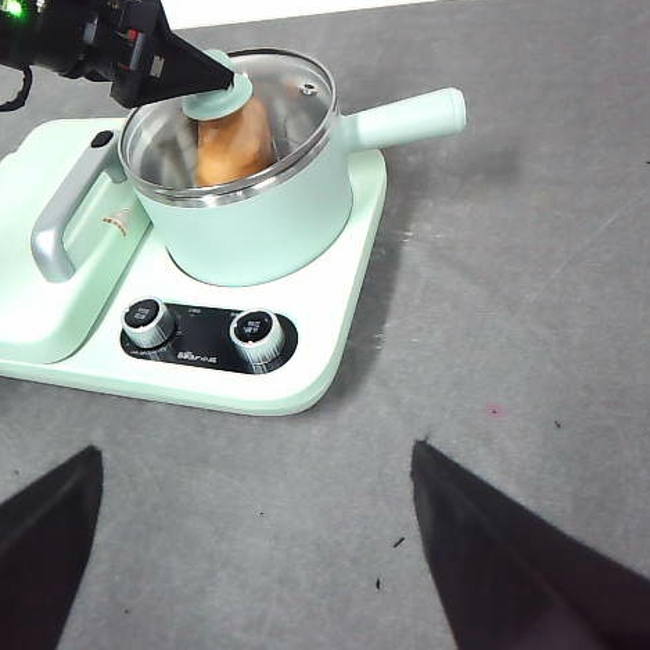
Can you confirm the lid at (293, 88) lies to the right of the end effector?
yes
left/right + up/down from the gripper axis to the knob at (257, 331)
It's 0.2 centimetres right and 8.4 centimetres down in the gripper's frame.
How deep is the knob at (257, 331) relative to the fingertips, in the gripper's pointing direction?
Estimated 26.7 centimetres.
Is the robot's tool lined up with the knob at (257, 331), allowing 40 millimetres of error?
no
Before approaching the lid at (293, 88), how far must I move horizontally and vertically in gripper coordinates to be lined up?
The alignment correction needed for the lid at (293, 88) in the gripper frame is 2.7 centimetres right and 6.2 centimetres up.
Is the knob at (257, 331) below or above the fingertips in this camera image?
In the camera image, the knob at (257, 331) is above the fingertips.
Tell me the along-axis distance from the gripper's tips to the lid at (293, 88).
That'd be 35.9 centimetres.
